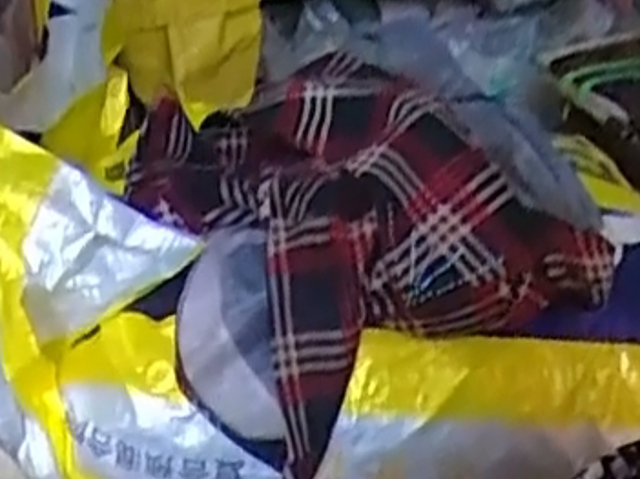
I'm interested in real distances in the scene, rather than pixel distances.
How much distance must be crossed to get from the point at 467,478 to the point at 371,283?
133mm

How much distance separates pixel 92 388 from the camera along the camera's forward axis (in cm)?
60.9

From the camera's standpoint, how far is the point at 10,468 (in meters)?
0.587

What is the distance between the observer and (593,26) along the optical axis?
2490 mm

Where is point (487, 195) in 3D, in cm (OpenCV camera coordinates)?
(9.1, -2.4, 57.8)

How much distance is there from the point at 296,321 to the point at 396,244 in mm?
68

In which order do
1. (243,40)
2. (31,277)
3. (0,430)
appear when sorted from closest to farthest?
(31,277), (0,430), (243,40)

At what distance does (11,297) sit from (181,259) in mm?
94

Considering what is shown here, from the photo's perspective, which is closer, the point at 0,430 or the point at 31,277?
the point at 31,277

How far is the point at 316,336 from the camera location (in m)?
0.560

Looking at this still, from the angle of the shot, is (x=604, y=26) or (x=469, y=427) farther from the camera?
(x=604, y=26)

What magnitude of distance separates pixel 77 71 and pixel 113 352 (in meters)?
0.361

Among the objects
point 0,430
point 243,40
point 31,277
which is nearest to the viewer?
point 31,277

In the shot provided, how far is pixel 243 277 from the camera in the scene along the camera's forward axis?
0.569 m

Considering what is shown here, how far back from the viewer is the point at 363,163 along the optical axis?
57.3 cm

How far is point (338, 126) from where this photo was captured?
2.030ft

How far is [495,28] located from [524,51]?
0.267 feet

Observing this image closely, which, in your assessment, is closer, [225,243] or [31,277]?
[31,277]

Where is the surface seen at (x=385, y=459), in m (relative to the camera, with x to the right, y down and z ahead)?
(0.036, 0.123, 0.589)

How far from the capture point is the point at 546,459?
2.028 ft

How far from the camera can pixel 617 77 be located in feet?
6.193

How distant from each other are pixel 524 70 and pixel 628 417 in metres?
1.744

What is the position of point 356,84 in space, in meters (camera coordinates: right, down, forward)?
(0.022, -0.092, 0.628)
